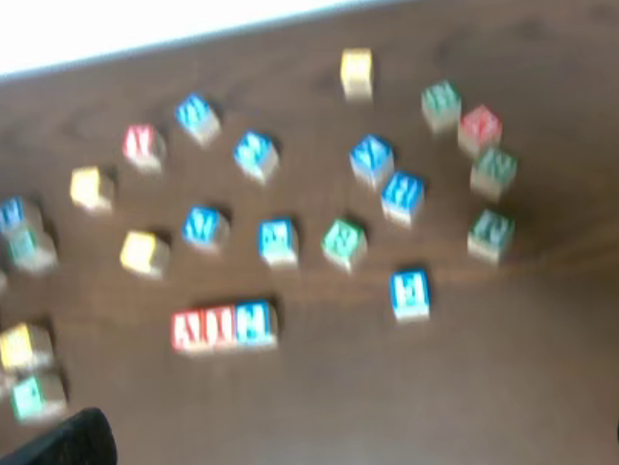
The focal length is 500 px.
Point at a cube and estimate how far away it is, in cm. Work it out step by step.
Pixel: (491, 232)
Opposite edges: (480, 256), (500, 215)
Size in the image = sqrt((500 - 480)^2 + (256 - 215)^2) = 46 px
Physical size ≈ 4.0 cm
Distance = focal length * physical size / size in the image = 500 * 4.0 / 46 = 43.5 cm
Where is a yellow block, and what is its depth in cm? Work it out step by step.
Pixel: (14, 339)
Opposite edges: (13, 327), (18, 368)
Size in the image = sqrt((18 - 13)^2 + (368 - 327)^2) = 41 px
Physical size ≈ 4.0 cm
Distance = focal length * physical size / size in the image = 500 * 4.0 / 41 = 48.8 cm
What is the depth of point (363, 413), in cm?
42.3
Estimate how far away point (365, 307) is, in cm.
45.4
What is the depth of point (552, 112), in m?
0.488
